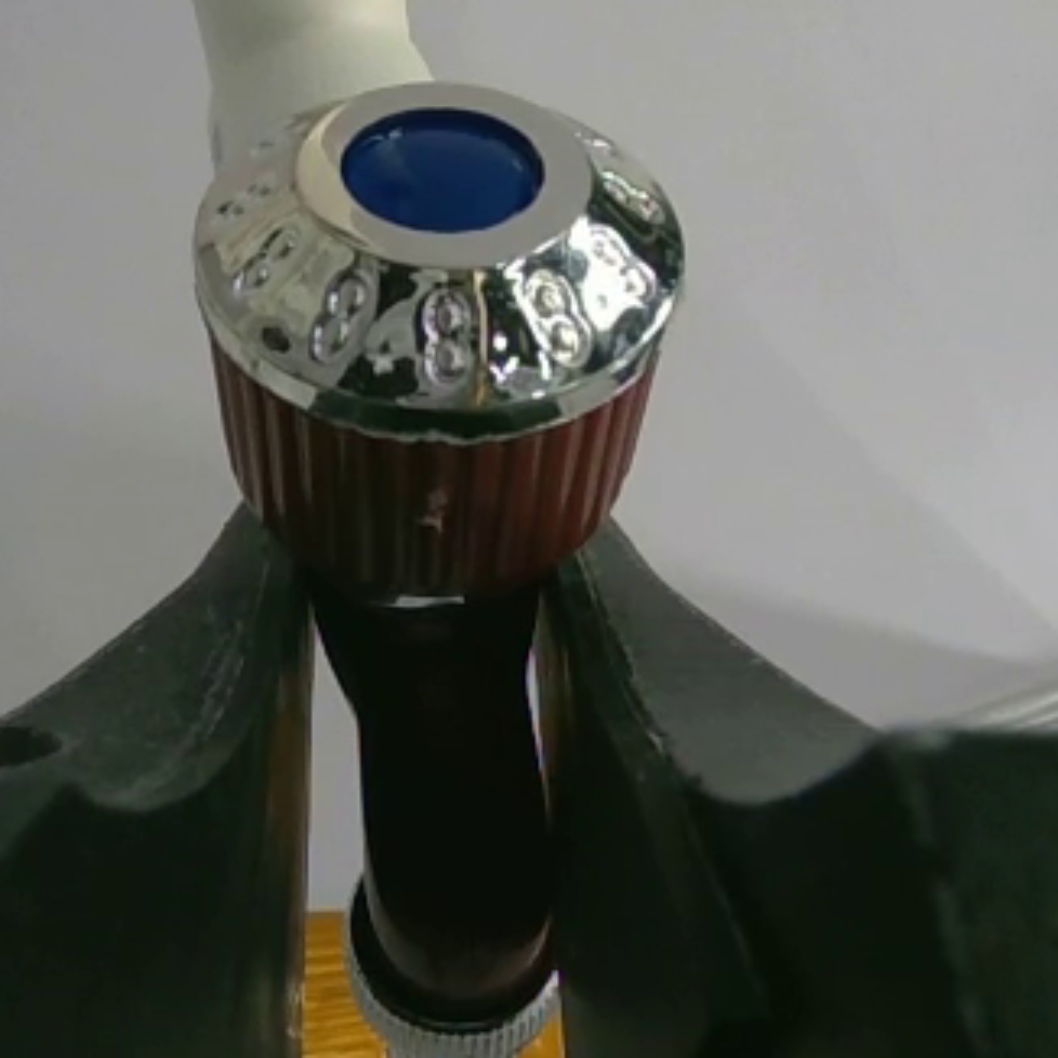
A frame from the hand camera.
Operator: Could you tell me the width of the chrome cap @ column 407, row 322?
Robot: Around 3.9 cm.
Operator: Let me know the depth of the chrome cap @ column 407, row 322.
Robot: Around 9.4 cm.
